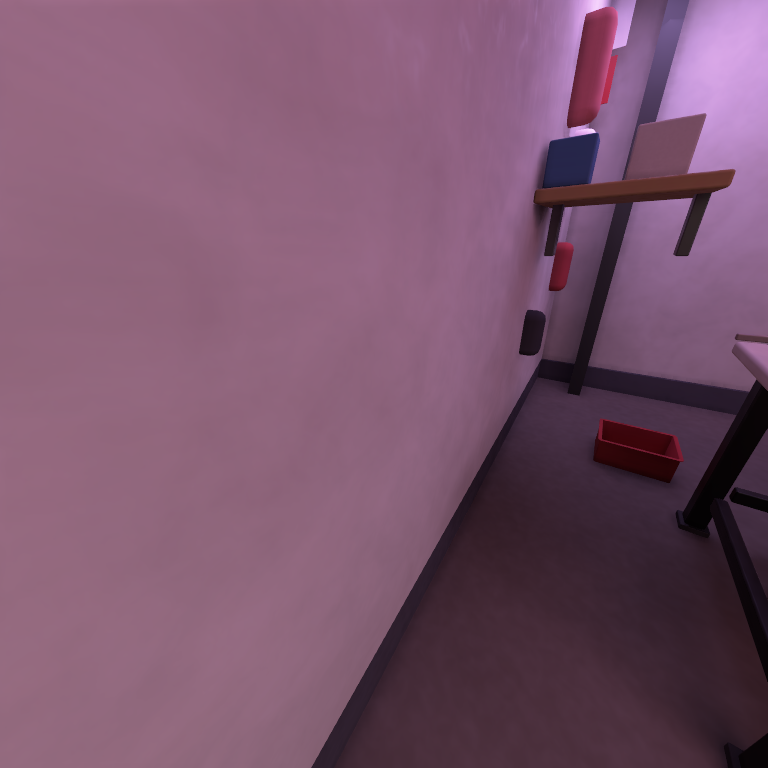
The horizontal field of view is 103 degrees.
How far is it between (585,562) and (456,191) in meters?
1.478

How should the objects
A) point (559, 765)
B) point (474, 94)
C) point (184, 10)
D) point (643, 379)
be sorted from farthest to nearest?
point (643, 379)
point (559, 765)
point (474, 94)
point (184, 10)

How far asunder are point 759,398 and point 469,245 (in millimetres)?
1241

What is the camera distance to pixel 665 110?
73.43 inches

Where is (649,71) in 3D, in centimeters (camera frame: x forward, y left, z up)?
(184.3, -161.1, 189.7)

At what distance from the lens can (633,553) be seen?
1293mm

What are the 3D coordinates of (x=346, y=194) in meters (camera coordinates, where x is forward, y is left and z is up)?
(0.399, 0.049, 0.249)

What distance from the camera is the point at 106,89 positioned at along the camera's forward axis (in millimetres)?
203

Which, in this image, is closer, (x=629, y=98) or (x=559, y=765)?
(x=559, y=765)

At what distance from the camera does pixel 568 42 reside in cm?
115.6

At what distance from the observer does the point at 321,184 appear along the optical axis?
363 mm

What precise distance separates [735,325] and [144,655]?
320.6cm

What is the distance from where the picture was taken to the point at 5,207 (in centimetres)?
18.0

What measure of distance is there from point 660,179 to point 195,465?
153.3 cm

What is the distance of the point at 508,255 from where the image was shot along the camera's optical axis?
111.3 centimetres

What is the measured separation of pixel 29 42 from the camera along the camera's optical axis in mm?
175

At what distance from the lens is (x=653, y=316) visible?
2.262 m

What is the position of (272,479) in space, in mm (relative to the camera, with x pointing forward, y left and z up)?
(401, 147, -126)

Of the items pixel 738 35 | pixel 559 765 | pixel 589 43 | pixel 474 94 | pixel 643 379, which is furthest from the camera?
pixel 643 379

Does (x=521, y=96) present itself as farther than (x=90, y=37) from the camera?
Yes

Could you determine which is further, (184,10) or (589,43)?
(589,43)

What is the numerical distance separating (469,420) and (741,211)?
2.303 metres

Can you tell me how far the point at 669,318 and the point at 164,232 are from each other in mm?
3021
